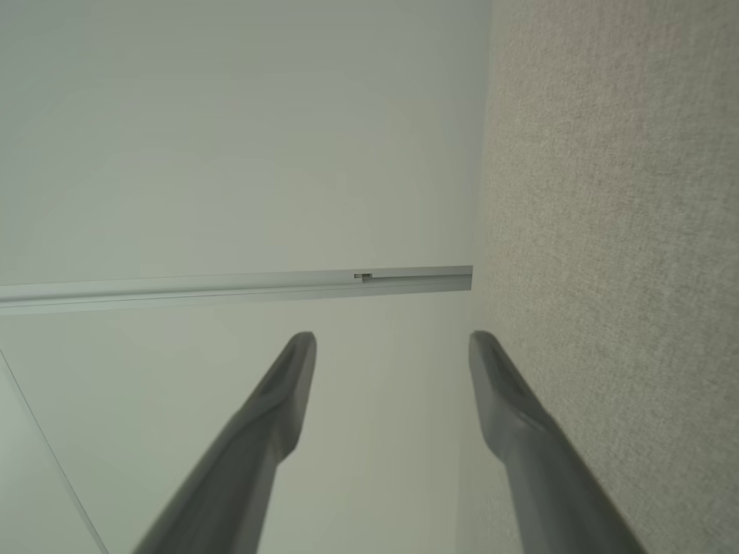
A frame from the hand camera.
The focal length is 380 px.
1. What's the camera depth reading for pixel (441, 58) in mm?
620 millimeters.
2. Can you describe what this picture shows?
Two grey gripper fingers point toward smooth, pale panels divided by a long, narrow strip, with a rough beige surface along the right side.
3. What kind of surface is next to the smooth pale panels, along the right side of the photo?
A beige, textured surface
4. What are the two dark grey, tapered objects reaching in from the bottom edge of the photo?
Gripper fingers
